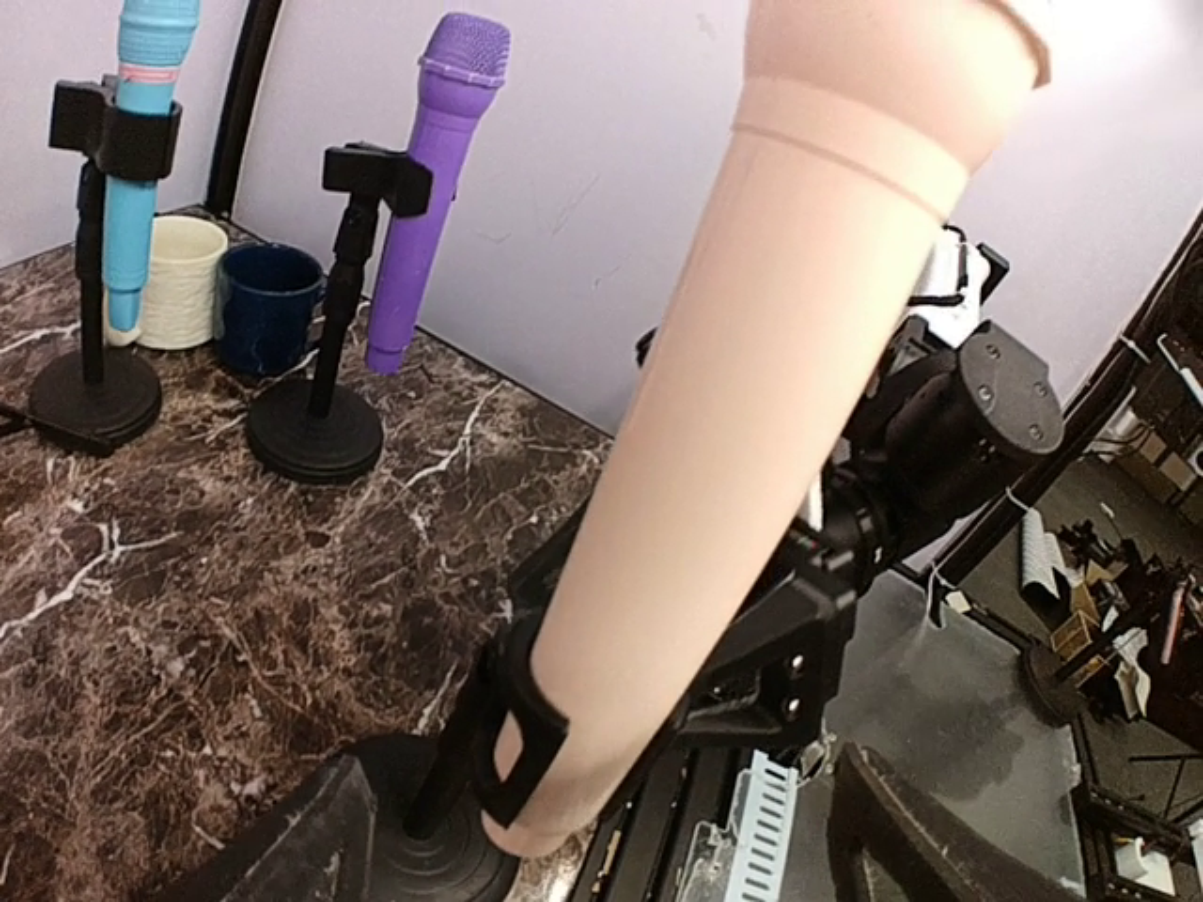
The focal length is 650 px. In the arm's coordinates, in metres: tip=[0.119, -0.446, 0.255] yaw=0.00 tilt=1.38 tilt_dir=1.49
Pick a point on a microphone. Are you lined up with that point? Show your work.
Microphone: at (465, 57)
Where the gripper would land if lowered vertically: below the picture
Error right in the picture ≈ -0.099 m
Error up in the picture ≈ 0.309 m
Picture right, in the arm's axes = (cos(yaw), sin(yaw)) = (cos(0.00), sin(0.00)) = (1.000, 0.000)
Picture up, in the arm's axes = (-sin(yaw), cos(yaw)) = (0.000, 1.000)
Move = error right * picture right + error up * picture up = -0.099 * (1.000, 0.000) + 0.309 * (0.000, 1.000) = (-0.099, 0.309) m
Goal = tip + move = (0.119, -0.446) + (-0.099, 0.309) = (0.020, -0.137) m
Distance to move = sqrt((-0.099)^2 + 0.309^2) = 0.324 m
Lined up (within 0.02 m)? 0.324 >= 0.02, so no
